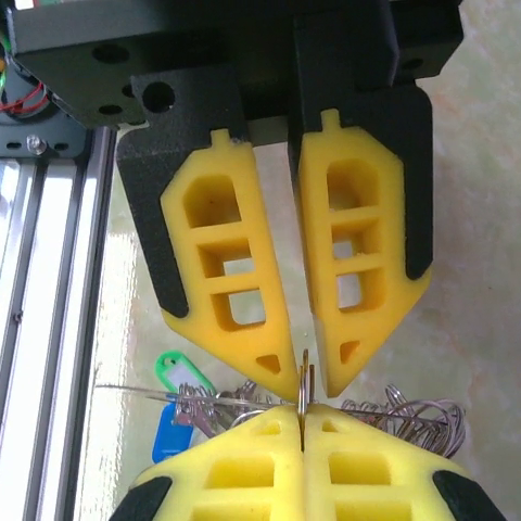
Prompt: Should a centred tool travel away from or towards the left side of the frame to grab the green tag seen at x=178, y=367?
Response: towards

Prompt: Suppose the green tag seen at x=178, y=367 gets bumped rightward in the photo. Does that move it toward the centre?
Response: yes

